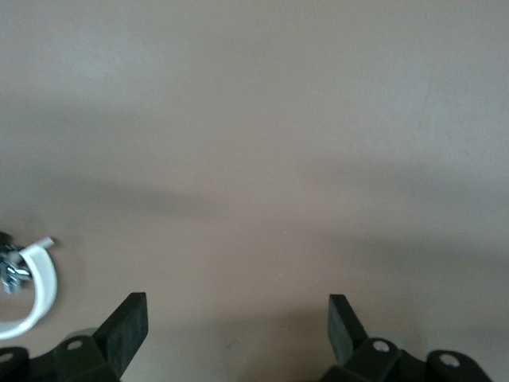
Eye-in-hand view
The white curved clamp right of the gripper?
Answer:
No
